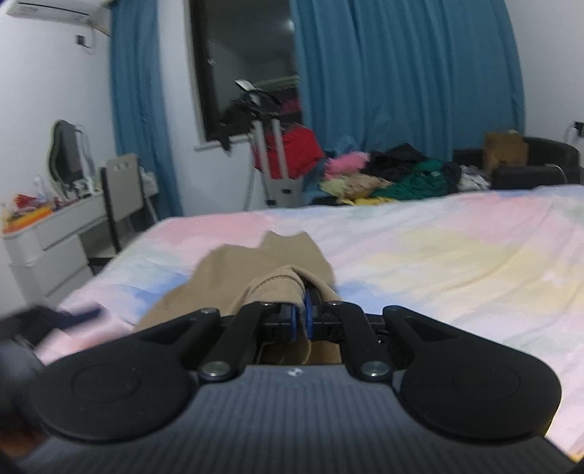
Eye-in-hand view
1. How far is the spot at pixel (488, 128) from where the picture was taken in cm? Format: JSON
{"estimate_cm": 144}
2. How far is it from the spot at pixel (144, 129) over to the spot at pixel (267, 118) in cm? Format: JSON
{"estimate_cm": 119}
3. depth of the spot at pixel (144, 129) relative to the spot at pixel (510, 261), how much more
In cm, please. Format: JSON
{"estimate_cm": 140}
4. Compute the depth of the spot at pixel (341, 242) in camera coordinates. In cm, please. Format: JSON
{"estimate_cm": 57}
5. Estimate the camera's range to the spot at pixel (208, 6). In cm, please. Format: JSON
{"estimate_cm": 153}
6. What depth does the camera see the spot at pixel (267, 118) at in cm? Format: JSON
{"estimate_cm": 127}
